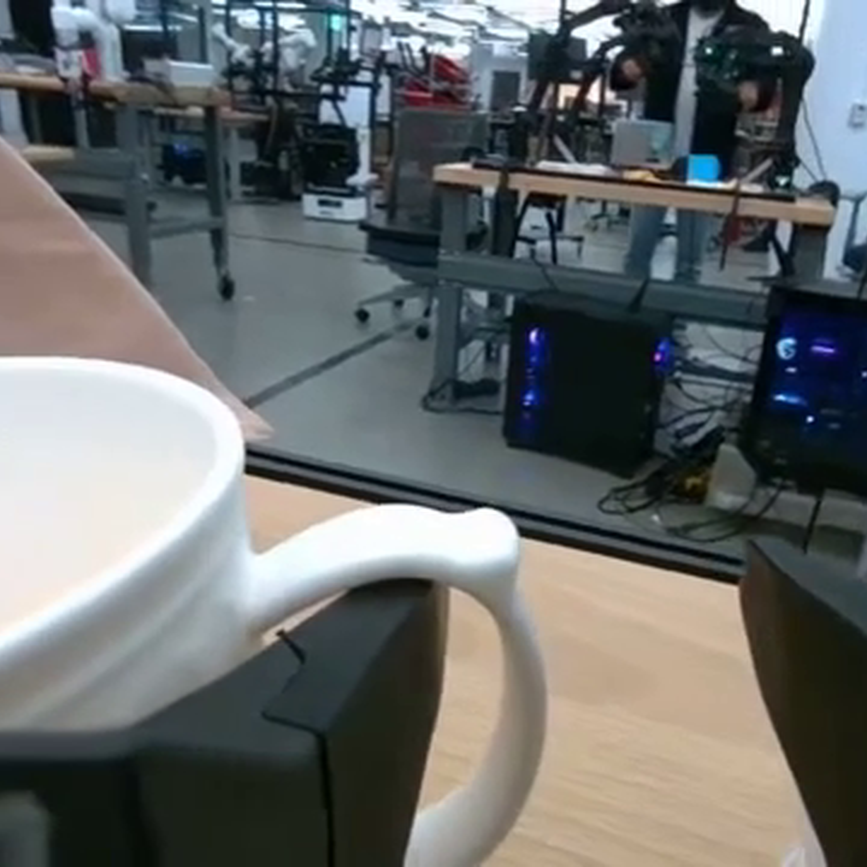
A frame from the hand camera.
Input: Scanning the picture right to left like Arabic text, which would you reach first, the handle at pixel (379, 543) or the white mug at pixel (10, 579)?
Output: The handle
Input: Looking from the camera, should the label 'the white mug at pixel (10, 579) is on the left of the handle at pixel (379, 543)' be rejected?
Output: No
